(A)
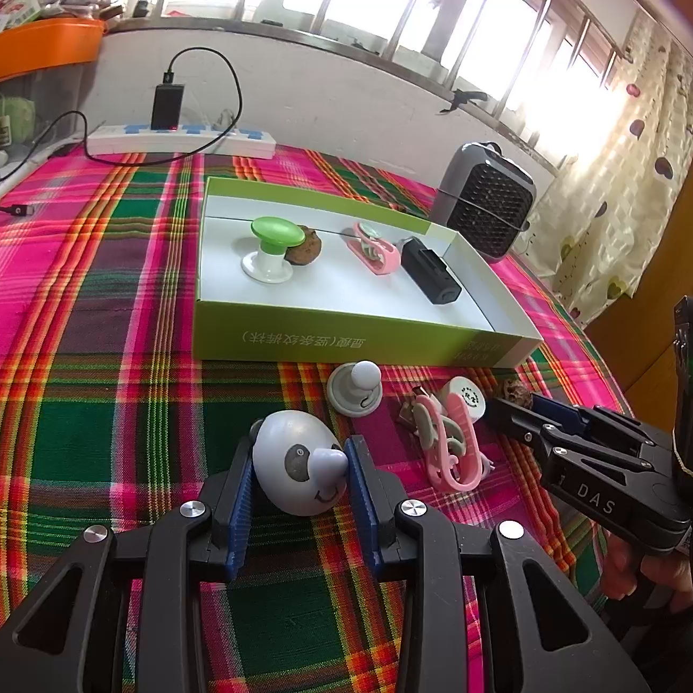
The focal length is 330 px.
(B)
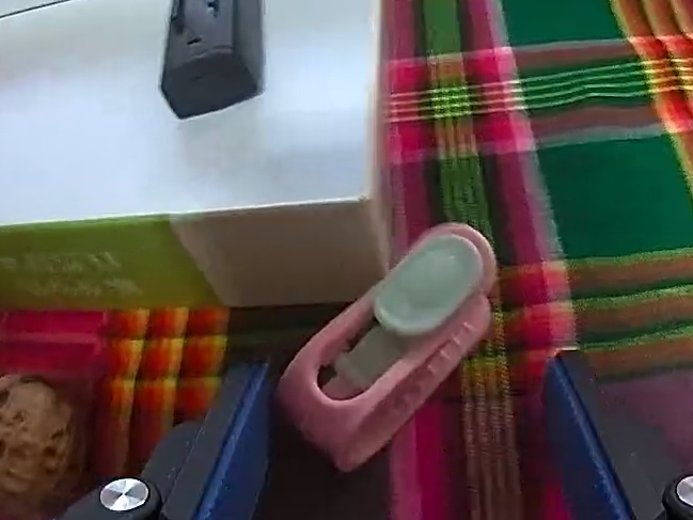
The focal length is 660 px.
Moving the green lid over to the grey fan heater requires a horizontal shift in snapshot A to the right.
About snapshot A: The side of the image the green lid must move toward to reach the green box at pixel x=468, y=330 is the right.
